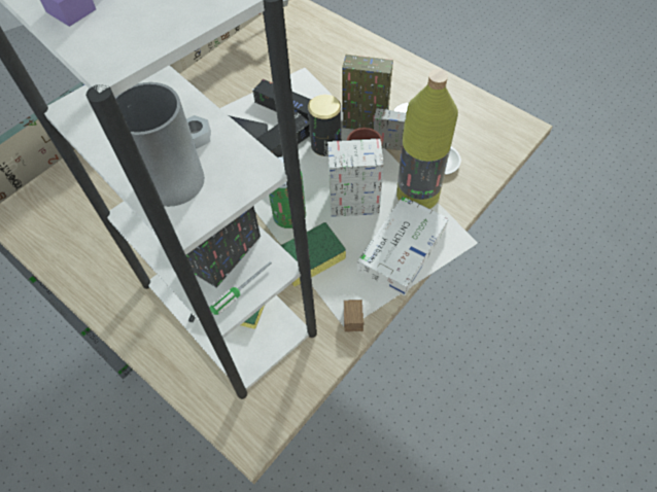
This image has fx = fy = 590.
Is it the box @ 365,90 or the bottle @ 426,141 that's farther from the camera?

the box

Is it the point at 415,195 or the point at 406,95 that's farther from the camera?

the point at 406,95

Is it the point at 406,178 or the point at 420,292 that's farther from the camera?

the point at 420,292

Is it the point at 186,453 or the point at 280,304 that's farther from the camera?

the point at 186,453

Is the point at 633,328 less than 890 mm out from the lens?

no

